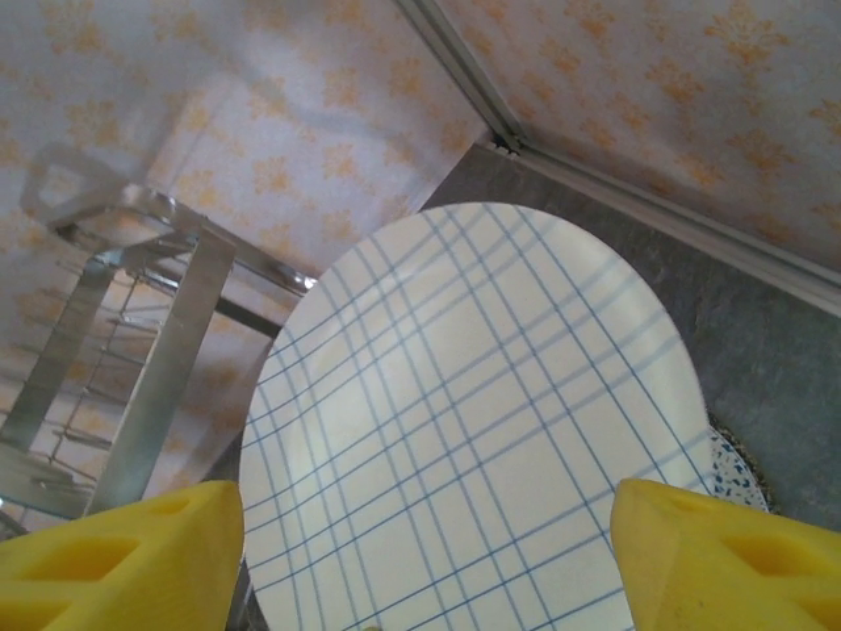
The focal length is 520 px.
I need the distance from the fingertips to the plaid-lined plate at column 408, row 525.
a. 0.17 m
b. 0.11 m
a
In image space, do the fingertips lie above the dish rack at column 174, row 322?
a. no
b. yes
a
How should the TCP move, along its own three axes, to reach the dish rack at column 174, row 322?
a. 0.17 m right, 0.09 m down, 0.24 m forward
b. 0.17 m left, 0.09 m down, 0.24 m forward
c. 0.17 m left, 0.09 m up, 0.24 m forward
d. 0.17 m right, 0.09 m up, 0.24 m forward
b
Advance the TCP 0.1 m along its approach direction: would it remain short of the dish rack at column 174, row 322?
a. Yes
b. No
a
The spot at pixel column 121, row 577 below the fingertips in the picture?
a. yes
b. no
a
